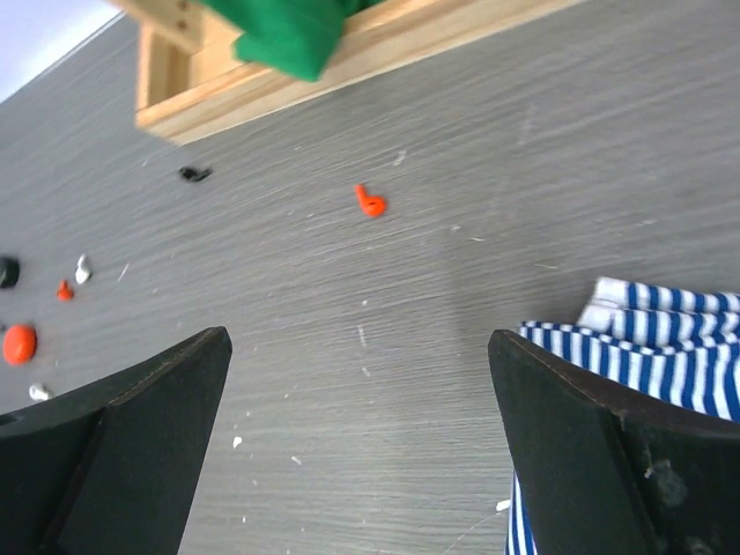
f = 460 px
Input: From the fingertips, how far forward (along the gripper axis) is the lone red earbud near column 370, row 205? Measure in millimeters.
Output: I'd say 180 mm.
